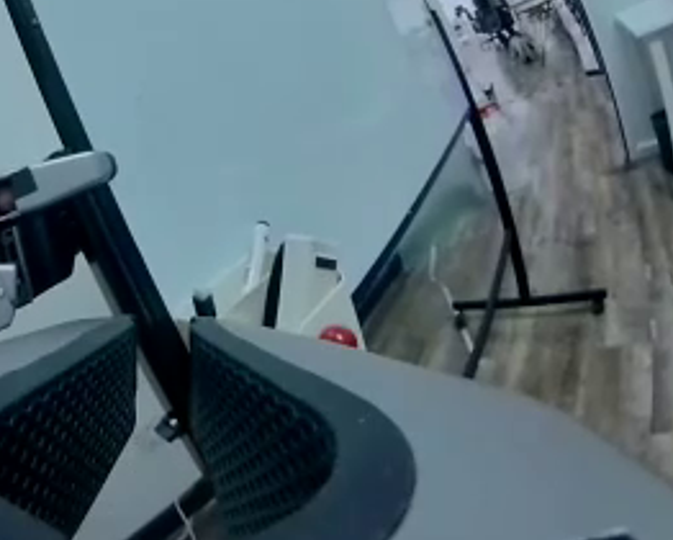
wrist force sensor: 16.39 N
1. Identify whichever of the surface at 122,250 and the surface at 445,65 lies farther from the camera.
the surface at 445,65
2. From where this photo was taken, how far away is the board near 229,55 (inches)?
15.9 inches
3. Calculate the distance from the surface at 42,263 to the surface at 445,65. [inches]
46.4 inches
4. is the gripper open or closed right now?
it's open
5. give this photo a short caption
robot gripper in a wood-floored room
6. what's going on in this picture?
a tilted view from a robot's wrist shows two dark textured gripper fingers over a pale surface, with a white device with a red knob, a black-framed panel on a stand and a wood-look floor beyond.
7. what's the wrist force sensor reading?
16.39 N
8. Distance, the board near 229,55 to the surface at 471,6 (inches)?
95.3 inches
